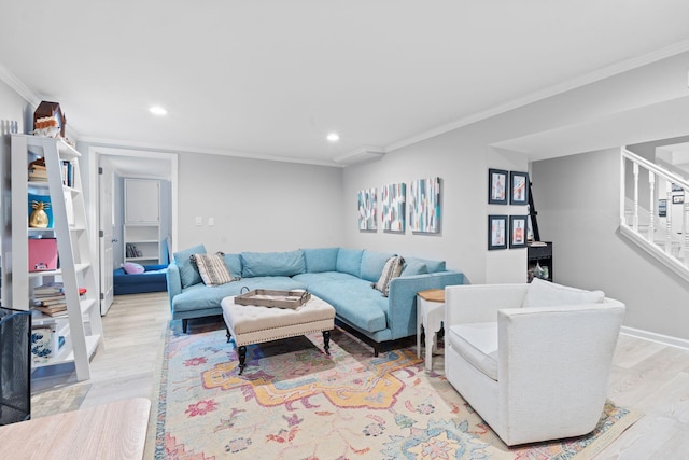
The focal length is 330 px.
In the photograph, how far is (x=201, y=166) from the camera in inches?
183

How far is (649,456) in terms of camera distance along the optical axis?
171 cm

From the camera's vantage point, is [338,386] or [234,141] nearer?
[338,386]

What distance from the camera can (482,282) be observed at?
3174mm

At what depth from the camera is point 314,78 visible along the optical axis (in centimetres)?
240

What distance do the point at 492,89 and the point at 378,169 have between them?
7.55 feet

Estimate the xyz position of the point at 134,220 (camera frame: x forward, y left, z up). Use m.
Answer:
(6.58, 4.15, 0.19)

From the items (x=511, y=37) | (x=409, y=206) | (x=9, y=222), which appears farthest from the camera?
(x=409, y=206)

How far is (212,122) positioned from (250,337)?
7.21 feet

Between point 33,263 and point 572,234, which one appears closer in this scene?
point 33,263

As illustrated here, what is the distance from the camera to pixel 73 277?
254 cm

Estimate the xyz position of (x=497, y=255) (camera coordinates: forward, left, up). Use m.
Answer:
(3.24, -1.49, -0.25)

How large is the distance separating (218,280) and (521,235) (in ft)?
11.2

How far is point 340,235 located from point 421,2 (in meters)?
4.38

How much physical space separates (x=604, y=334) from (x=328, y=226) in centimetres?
428

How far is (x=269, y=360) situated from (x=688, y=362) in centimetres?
355

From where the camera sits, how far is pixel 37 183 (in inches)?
98.5

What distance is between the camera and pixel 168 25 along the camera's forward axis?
5.75 feet

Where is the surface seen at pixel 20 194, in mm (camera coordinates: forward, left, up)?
(2381, 2308, 253)

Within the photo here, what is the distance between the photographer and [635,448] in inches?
69.2

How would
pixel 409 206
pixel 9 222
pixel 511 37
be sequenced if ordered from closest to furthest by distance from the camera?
pixel 511 37 → pixel 9 222 → pixel 409 206

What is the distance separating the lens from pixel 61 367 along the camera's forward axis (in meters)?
2.70

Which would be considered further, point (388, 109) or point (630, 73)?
point (388, 109)
